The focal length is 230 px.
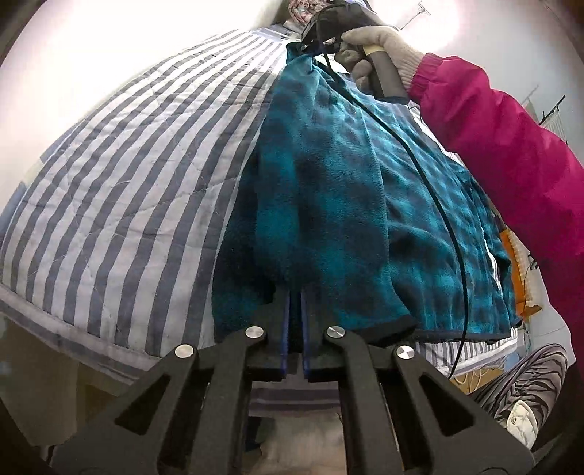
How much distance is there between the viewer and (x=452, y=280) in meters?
0.232

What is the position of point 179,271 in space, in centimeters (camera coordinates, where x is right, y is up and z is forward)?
(-7.3, -2.5, 13.0)

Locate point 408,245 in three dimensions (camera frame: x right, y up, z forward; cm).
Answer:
(12.7, -1.5, 22.2)

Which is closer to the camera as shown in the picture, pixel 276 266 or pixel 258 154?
pixel 276 266

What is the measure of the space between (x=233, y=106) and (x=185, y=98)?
2.42 inches

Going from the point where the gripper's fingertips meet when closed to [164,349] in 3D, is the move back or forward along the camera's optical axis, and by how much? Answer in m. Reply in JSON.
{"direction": "back", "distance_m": 0.028}

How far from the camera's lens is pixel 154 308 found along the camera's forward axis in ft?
0.365

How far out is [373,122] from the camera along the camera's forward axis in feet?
1.247

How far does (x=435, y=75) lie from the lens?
0.144 metres

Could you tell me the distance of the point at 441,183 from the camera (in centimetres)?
39.8

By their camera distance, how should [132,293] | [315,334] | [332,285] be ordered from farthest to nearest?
1. [332,285]
2. [132,293]
3. [315,334]

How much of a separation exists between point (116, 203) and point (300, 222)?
0.145 m

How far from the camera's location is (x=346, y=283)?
162 millimetres

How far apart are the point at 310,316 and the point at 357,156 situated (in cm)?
21.7

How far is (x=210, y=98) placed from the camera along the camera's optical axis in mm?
226

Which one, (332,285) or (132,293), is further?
(332,285)

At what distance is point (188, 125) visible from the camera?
19.3cm

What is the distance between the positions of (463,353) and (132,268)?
14.38 inches

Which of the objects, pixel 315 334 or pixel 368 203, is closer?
pixel 315 334

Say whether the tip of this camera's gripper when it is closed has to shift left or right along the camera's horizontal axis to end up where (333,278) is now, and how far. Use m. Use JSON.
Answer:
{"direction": "right", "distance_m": 0.030}

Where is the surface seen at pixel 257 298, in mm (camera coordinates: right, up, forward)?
(-21, -39, 128)

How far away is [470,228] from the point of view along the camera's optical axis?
1.167 feet

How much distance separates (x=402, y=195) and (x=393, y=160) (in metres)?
0.075

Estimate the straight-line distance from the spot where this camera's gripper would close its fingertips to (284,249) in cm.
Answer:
2.8

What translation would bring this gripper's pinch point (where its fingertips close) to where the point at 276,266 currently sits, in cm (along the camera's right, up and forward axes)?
(-0.9, 1.4, 0.6)

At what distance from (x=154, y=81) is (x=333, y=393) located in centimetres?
38.0

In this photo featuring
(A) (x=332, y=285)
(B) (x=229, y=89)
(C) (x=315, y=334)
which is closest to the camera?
(C) (x=315, y=334)
